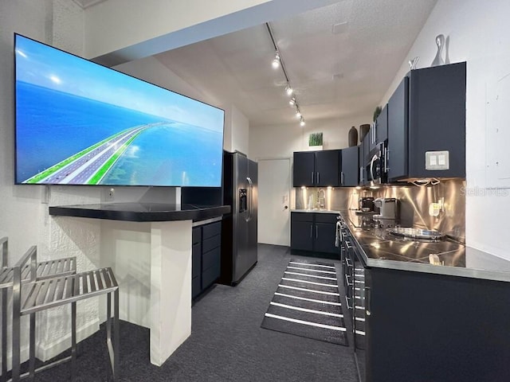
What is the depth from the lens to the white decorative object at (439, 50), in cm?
169.5
